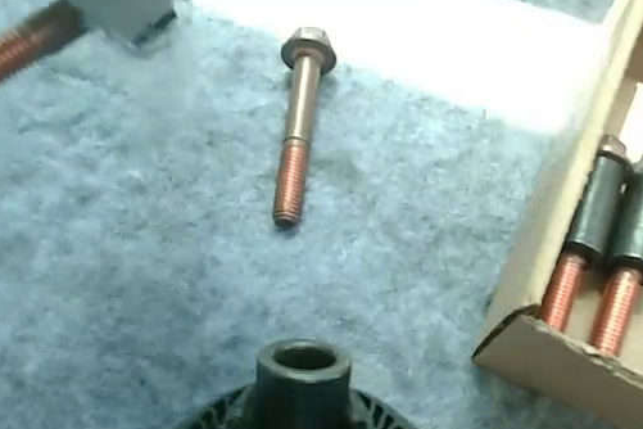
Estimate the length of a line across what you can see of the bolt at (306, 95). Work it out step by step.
Actual span ≈ 7.0 cm
Edges: (299, 220), (310, 27)
Span in the image = √((310 - 299)² + (220 - 27)²) = 193 px
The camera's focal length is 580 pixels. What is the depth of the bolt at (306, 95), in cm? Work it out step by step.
Distance from the camera = focal length × actual span / span in the image = 580 × 7.0 / 193 = 21.0 cm
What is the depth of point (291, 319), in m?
0.18
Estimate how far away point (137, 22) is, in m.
0.10
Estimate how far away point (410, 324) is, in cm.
18.4
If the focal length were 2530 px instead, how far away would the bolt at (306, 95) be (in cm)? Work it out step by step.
Distance from the camera = focal length × actual span / span in the image = 2530 × 7.0 / 193 = 91.8 cm
